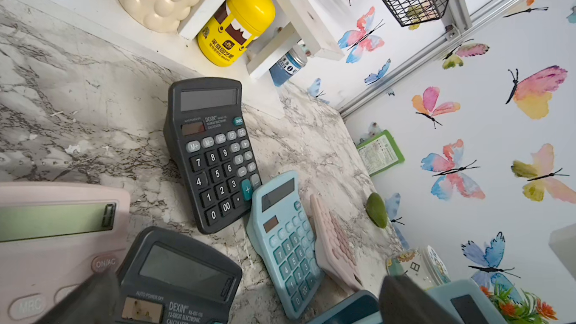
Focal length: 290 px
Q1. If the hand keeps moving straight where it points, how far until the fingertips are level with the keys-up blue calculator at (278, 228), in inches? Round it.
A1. Still 8 in.

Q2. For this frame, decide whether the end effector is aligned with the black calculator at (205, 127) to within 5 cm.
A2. nope

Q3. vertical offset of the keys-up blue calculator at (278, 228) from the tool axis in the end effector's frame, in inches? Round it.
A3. Shift 7 in down.

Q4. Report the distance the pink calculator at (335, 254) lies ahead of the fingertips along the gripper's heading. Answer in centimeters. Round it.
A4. 20 cm or so.

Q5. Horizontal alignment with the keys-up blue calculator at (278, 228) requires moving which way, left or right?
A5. Right, that's it.

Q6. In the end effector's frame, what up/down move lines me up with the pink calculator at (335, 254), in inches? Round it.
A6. The up/down offset of the pink calculator at (335, 254) from the tool axis, in gripper coordinates, is 9 in down.

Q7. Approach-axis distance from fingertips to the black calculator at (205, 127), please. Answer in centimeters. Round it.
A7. 21 cm along the approach axis.

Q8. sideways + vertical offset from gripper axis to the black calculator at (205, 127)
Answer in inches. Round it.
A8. Move the gripper 2 in left and 2 in down.

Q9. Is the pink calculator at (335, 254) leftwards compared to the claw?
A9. nope

